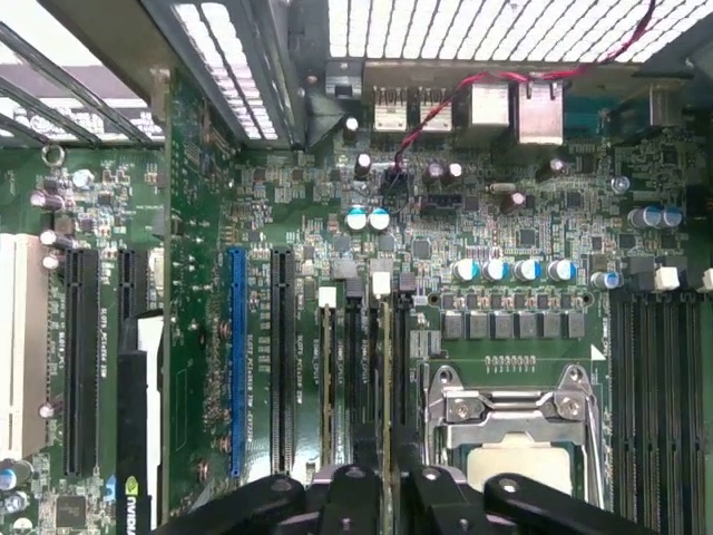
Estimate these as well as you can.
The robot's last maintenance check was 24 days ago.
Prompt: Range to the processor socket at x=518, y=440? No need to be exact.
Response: 0.18 metres

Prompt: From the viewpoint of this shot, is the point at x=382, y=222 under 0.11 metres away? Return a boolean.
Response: False

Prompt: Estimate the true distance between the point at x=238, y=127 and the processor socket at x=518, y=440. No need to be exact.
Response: 0.17 metres

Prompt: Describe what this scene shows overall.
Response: The view looks down into an open computer case with a green motherboard full of electronic parts. A processor socket with a metal frame is at the lower right, with memory slots beside it and expansion slots to the left. Black gripper parts reach in from the bottom edge, and a twisted red and black wire runs across the top.

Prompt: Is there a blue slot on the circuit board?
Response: Yes, there is one.

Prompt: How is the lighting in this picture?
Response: Bright, with glare through the vents at the top.

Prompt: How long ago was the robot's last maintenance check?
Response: 24 days ago.

